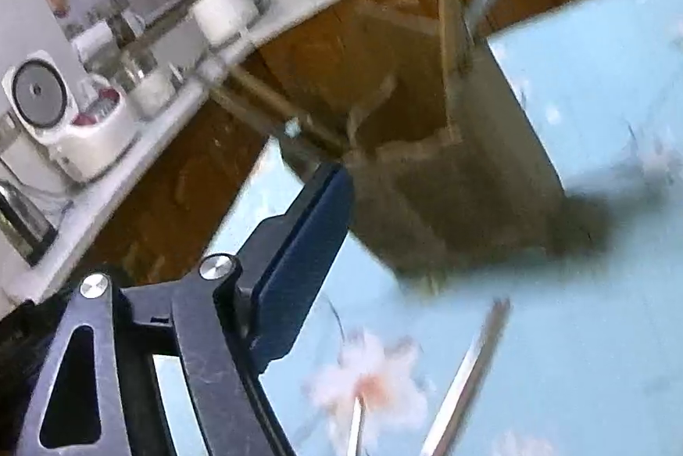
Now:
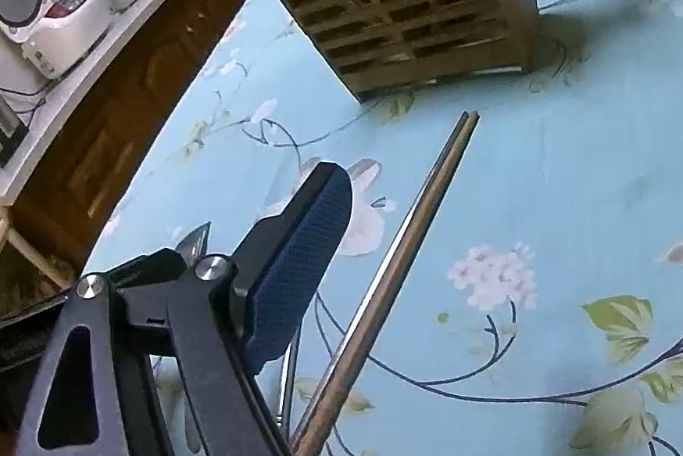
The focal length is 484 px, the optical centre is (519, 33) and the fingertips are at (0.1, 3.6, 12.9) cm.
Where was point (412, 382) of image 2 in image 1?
out of view
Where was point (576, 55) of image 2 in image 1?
[600, 244]
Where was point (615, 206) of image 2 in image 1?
[637, 402]
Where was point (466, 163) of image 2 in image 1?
[500, 351]
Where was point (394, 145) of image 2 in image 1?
[431, 327]
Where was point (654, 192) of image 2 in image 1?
[673, 388]
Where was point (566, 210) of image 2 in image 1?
[593, 402]
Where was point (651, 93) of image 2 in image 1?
[673, 287]
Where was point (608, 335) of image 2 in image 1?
out of view
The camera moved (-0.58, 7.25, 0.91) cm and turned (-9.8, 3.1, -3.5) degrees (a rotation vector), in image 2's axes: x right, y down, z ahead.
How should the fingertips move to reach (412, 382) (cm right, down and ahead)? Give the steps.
Match in image 1: out of view, so can't triangulate
Depth by eye ~ 16.5 cm
Right of the camera ~ -4.6 cm
Down from the camera ~ 15.1 cm
Offset = (right, down, depth) - fingertips = (-4.6, 15.1, 16.5) - (0.1, 3.6, 12.9) = (-4.7, 11.5, 3.6) cm
If I closed now, would that point be between the fingertips? no
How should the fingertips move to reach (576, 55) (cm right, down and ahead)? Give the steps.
Match in image 1: (600, 244)
Lens distortion: too large to triangulate
Depth by eye ~ 29.8 cm
Right of the camera = (x - centre x) * depth / focal length = (576 - 519) * 29.8 / 484 = 3.5 cm
Down from the camera = (y - centre y) * depth / focal length = (55 - 33) * 29.8 / 484 = 1.4 cm
Offset = (right, down, depth) - fingertips = (3.5, 1.4, 29.8) - (0.1, 3.6, 12.9) = (3.4, -2.2, 16.9) cm
If I closed now, would that point be between the fingertips? no
